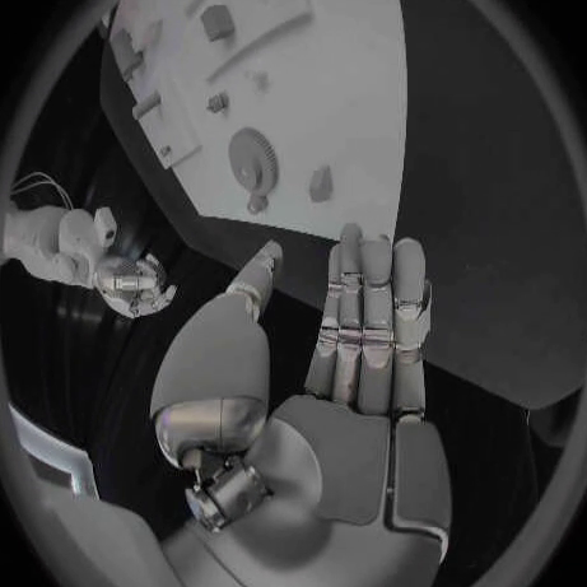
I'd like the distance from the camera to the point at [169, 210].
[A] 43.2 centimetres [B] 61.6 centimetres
[A] 43.2 centimetres
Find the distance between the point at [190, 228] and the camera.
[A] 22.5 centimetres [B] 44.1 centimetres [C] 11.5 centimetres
[B] 44.1 centimetres
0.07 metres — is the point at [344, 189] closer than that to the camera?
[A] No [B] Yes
[A] No
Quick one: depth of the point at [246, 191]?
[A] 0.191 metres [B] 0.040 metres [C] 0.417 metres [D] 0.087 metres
[A] 0.191 metres
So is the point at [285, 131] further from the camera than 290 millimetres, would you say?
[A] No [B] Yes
[A] No
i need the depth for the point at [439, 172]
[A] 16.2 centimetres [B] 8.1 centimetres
[B] 8.1 centimetres
